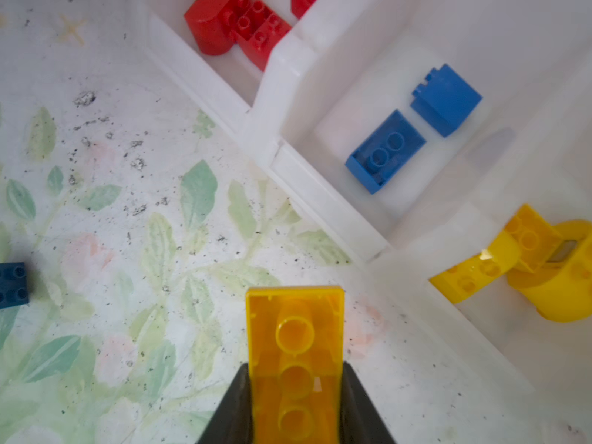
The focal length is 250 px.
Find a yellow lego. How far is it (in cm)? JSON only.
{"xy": [296, 316], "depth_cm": 7.9}
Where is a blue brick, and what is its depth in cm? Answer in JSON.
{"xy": [447, 100], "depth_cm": 18.7}
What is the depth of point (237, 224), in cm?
20.2
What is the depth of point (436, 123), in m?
0.196
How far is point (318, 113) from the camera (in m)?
0.188
